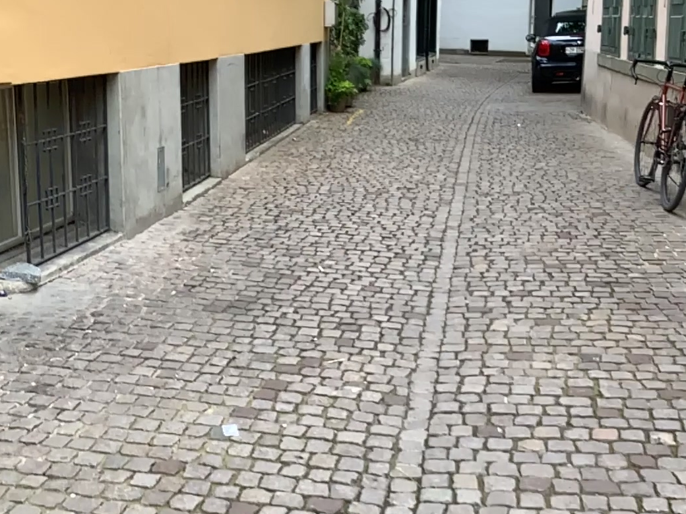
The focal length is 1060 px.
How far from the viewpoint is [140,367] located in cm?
428

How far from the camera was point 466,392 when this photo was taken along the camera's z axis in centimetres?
411

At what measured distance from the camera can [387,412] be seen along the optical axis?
12.9ft

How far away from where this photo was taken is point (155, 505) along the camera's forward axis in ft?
10.3

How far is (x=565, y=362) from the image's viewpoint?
4403mm

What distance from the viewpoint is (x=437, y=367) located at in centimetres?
438

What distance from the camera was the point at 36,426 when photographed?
3638 millimetres

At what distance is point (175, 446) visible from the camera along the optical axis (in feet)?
11.7

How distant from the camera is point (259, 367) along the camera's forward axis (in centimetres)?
435
